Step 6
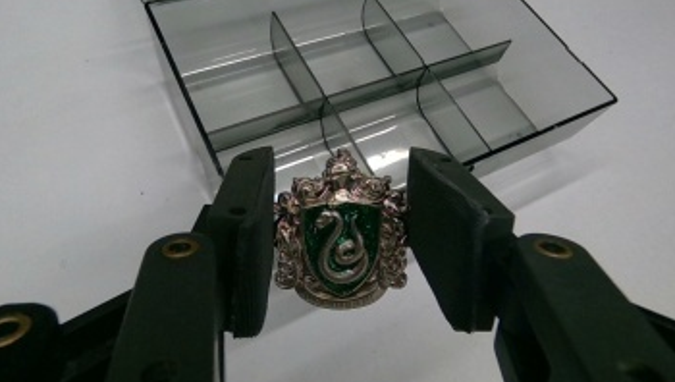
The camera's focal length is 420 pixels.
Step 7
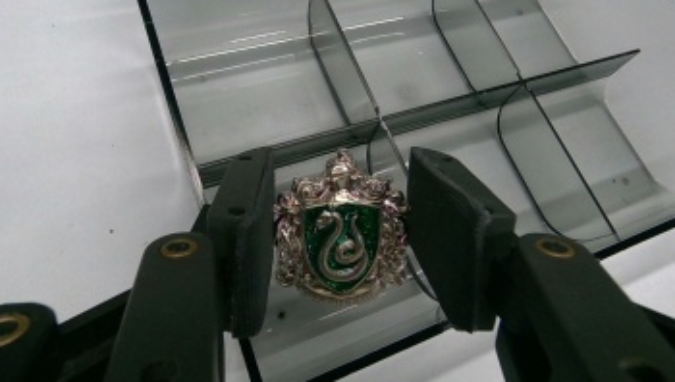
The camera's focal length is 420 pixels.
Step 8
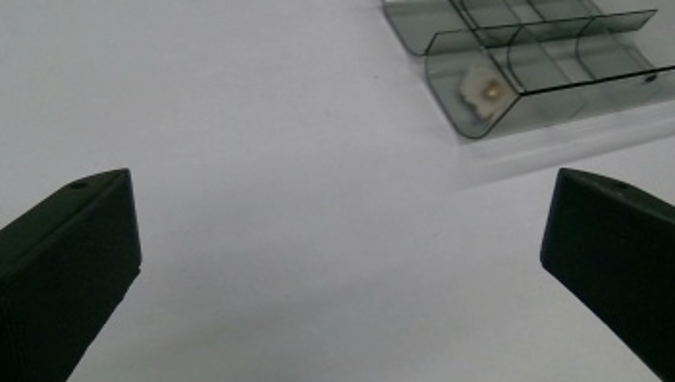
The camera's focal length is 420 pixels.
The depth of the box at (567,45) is 28.0 centimeters.
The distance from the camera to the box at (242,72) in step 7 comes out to 15.6 centimeters.
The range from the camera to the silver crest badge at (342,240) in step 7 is 9.4 centimeters.
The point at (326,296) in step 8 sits 16.7 centimeters from the camera.
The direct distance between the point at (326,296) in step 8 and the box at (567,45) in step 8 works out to 23.6 centimeters.
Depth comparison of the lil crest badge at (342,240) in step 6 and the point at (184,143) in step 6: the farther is the point at (184,143) in step 6.
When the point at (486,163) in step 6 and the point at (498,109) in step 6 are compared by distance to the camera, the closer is the point at (486,163) in step 6.
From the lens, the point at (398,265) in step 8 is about 18.1 centimeters away.
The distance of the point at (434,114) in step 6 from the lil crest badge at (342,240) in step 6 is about 14.6 centimeters.
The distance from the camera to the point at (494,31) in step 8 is 24.2 centimeters.
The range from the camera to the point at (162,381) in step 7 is 4.7 centimeters.
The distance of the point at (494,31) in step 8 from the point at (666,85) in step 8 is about 9.9 centimeters.
